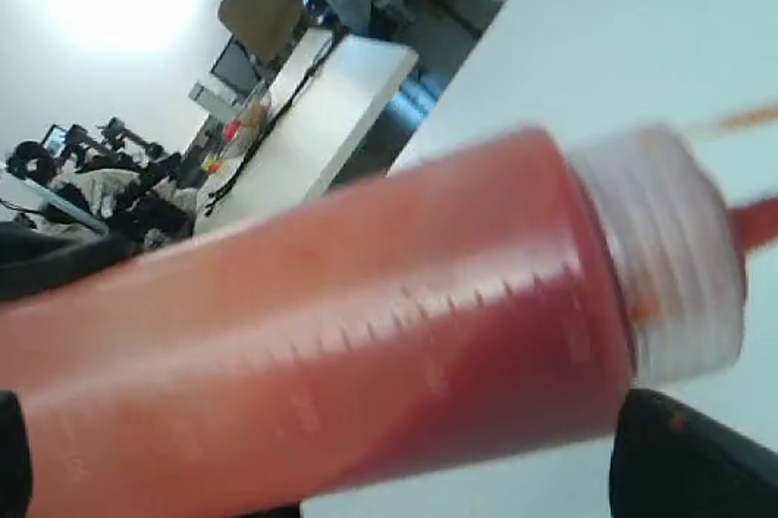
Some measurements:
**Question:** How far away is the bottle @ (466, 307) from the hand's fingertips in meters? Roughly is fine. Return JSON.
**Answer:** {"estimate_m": 0.04}

